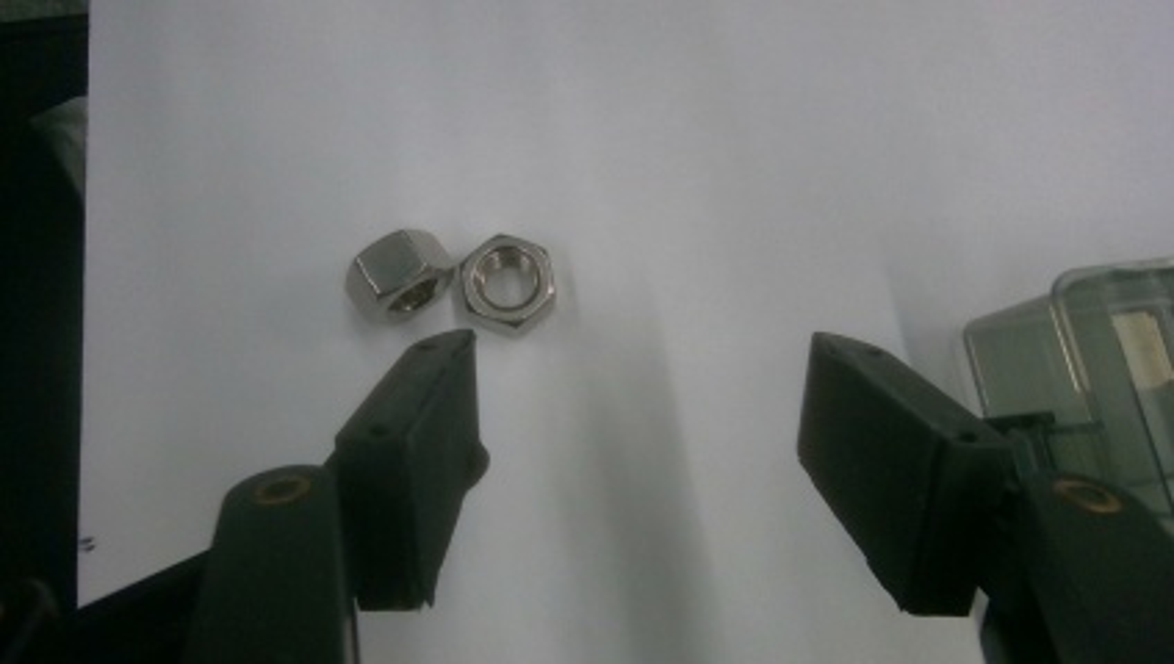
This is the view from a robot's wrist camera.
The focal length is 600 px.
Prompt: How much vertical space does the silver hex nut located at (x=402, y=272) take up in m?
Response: 0.020

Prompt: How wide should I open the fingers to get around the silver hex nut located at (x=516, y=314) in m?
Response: 0.022

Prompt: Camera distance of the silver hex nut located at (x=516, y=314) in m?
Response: 0.136

